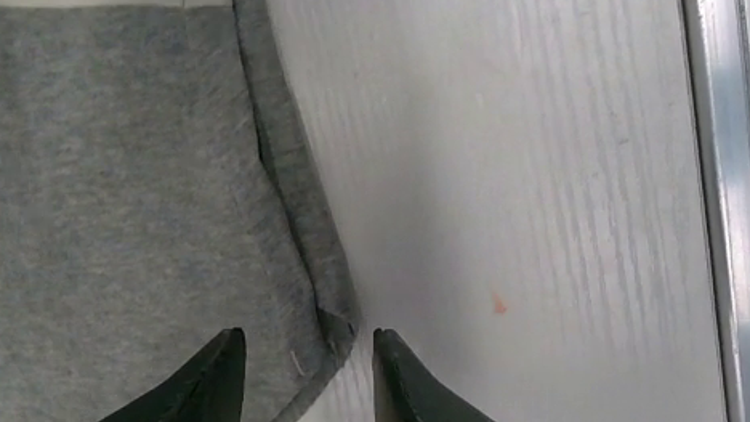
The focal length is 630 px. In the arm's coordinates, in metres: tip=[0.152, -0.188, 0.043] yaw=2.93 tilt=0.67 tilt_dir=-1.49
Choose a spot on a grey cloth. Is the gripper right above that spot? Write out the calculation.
Grey cloth: at (31, 214)
Spot straight below the gripper: (340, 297)
Error right in the picture ~ -0.094 m
Error up in the picture ~ 0.021 m
Picture right, in the arm's axes = (cos(yaw), sin(yaw)) = (cos(2.93), sin(2.93)) = (-0.978, 0.210)
Picture up, in the arm's axes = (-sin(yaw), cos(yaw)) = (-0.210, -0.978)
Move = error right * picture right + error up * picture up = -0.094 * (-0.978, 0.210) + 0.021 * (-0.210, -0.978) = (0.088, -0.040) m
Target = tip + move = (0.152, -0.188) + (0.088, -0.040) = (0.240, -0.228) m
Distance to move = sqrt(0.088**2 + (-0.040)**2) = 0.097 m
Lined up (within 0.02 m)? 0.097 >= 0.02, so no
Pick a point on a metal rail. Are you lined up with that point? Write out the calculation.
Metal rail: at (745, 166)
Spot straight below the gripper: (340, 297)
Error right in the picture ~ 0.103 m
Error up in the picture ~ 0.040 m
Picture right, in the arm's axes = (cos(yaw), sin(yaw)) = (cos(2.93), sin(2.93)) = (-0.978, 0.210)
Picture up, in the arm's axes = (-sin(yaw), cos(yaw)) = (-0.210, -0.978)
Move = error right * picture right + error up * picture up = 0.103 * (-0.978, 0.210) + 0.040 * (-0.210, -0.978) = (-0.109, -0.017) m
Target = tip + move = (0.152, -0.188) + (-0.109, -0.017) = (0.043, -0.205) m
Distance to move = sqrt((-0.109)**2 + (-0.017)**2) = 0.110 m
Lined up (within 0.02 m)? 0.110 >= 0.02, so no
